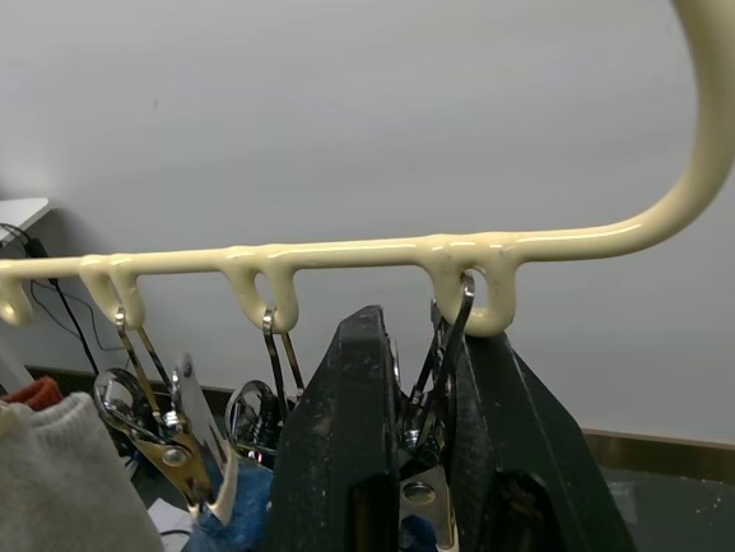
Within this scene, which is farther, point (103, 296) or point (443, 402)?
point (103, 296)

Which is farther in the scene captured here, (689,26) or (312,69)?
(312,69)

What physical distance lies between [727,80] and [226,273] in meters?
0.091

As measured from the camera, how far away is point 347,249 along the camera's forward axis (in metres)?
0.088

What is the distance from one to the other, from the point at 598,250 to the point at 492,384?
2.6 cm

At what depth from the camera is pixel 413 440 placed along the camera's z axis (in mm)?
82

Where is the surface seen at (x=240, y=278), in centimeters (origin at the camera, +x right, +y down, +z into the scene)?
(-2.6, 0.0, 10.2)

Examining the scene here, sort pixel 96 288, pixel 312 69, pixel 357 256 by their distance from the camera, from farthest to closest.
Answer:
pixel 312 69 → pixel 96 288 → pixel 357 256

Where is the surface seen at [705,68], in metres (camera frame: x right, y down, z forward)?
(0.047, -0.029, 0.068)

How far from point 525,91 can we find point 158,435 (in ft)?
2.014

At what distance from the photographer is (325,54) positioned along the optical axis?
64.3 cm

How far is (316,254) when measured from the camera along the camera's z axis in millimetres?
93

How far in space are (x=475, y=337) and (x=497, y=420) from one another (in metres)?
0.019

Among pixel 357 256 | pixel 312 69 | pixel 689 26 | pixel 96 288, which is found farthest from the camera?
pixel 312 69

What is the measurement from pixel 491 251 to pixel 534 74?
60.2 cm

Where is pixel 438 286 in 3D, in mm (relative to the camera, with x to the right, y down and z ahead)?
(12, 2, 81)

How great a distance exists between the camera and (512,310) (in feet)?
0.261

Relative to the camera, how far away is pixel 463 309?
0.263 ft

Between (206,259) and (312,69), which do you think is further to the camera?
(312,69)

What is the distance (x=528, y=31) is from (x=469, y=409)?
2.008 feet

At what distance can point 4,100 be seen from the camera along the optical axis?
811 mm

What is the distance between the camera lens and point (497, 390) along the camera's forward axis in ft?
0.233

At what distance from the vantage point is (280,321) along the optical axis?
99 mm
